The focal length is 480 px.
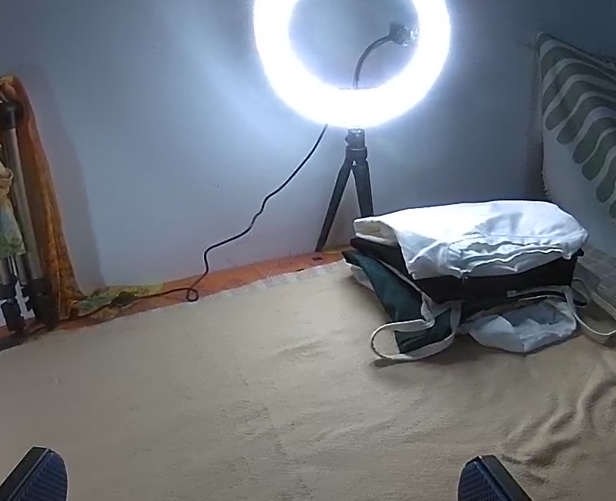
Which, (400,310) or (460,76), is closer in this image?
(400,310)

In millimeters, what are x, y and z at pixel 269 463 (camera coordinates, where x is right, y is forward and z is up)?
(-27, 332, -162)

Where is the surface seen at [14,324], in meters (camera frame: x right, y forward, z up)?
(-0.393, 0.539, -0.090)

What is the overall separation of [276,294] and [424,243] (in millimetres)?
217

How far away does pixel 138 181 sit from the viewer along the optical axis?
2.038 feet

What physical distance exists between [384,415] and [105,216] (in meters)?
0.46

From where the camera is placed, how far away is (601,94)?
79.5 centimetres

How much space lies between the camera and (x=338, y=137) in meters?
0.73

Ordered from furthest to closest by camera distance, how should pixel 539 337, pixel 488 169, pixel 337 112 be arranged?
pixel 488 169, pixel 337 112, pixel 539 337

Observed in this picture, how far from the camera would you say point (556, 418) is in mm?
362

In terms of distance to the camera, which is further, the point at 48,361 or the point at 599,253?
the point at 599,253

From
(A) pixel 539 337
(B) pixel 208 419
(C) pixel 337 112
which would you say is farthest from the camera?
(C) pixel 337 112

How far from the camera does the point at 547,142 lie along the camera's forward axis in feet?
2.92

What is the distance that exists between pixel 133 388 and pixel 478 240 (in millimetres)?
413

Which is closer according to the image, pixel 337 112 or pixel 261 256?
pixel 337 112

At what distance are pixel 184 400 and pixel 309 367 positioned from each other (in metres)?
0.13

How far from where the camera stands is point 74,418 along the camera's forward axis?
39.0 centimetres

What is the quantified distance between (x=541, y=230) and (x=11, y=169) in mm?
658

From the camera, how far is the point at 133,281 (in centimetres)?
66.1

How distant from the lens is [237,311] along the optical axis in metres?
0.57

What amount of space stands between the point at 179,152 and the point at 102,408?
1.212ft

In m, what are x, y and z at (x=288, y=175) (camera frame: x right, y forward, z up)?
(-0.029, 0.715, 0.115)

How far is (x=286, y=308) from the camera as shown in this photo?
579 mm
